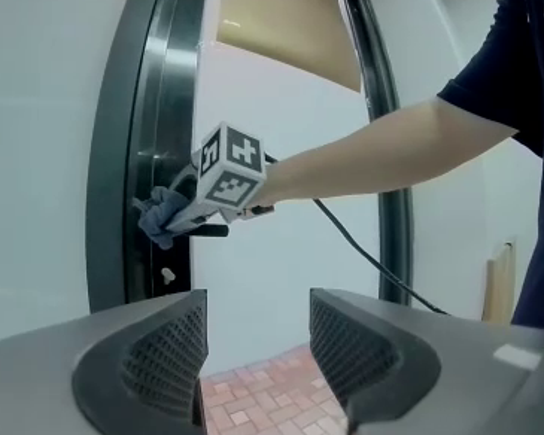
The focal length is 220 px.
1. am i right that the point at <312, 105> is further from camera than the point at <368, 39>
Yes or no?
no
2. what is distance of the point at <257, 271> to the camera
52.4 centimetres
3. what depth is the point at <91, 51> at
29.1 centimetres
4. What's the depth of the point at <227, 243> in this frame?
48.8 centimetres
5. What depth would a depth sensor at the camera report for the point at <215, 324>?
47.6 centimetres
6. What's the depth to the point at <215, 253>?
47.6 centimetres
